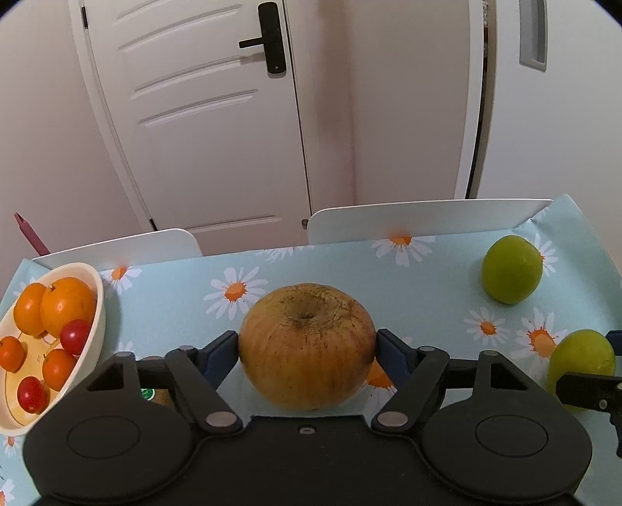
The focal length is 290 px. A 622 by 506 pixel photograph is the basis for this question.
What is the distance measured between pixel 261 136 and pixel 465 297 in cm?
102.9

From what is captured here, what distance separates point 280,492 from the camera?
4.0cm

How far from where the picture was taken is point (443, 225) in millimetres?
255

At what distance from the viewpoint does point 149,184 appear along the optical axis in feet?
3.72

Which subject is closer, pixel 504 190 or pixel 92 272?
pixel 92 272

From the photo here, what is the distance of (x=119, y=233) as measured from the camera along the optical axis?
1.10m

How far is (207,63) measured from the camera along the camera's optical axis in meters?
0.81

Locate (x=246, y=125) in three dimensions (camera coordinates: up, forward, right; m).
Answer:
(0.550, 0.992, -0.232)

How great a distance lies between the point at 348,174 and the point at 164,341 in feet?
3.62

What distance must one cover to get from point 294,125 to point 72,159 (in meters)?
0.88

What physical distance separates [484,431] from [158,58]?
1.24 meters

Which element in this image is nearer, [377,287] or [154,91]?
[377,287]

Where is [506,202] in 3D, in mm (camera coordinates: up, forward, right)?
(67, 237, 201)

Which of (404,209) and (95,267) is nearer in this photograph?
(404,209)

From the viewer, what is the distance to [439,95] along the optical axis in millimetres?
295

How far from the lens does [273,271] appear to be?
0.820ft

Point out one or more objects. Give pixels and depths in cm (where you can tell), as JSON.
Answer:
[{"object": "cream bowl", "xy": [97, 311], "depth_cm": 19.0}, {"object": "kiwi", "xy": [159, 397]}, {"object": "large brownish-yellow apple", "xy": [307, 346], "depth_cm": 12.2}]

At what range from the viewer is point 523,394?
5.9cm
